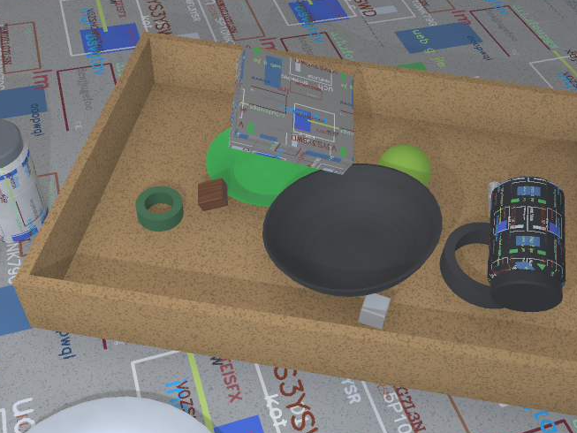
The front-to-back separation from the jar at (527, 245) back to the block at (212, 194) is 4.2 inches.
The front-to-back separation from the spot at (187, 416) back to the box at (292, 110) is 5.1 inches.
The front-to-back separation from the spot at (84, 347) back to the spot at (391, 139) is 8.4 inches.
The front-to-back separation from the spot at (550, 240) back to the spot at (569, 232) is 5.5 inches.
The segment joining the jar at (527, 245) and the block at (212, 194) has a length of 13.0 inches.
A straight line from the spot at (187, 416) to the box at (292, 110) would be 13.0 inches long.
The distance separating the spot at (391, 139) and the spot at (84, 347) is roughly 17.8 inches.
